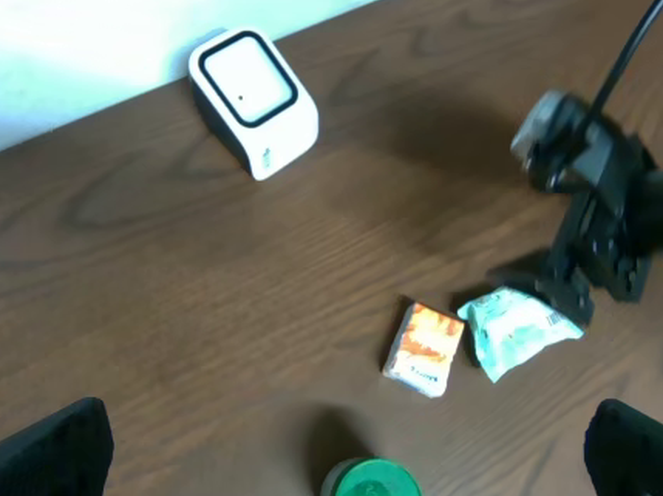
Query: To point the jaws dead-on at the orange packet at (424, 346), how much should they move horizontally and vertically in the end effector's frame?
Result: right 2.8 inches, then down 8.3 inches
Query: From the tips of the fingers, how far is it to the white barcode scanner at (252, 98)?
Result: 17.0 inches
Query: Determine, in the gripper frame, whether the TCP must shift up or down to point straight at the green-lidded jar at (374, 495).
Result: down
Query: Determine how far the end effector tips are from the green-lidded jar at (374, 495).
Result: 11.8 inches
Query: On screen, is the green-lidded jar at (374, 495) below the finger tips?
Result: yes
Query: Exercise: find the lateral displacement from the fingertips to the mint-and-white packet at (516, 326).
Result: right 6.6 inches
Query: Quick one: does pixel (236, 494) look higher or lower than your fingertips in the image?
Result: lower
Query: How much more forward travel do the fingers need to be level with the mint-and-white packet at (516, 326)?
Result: 13.2 inches
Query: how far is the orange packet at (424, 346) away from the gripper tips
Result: 14.8 inches
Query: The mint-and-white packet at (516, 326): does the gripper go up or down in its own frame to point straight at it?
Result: down
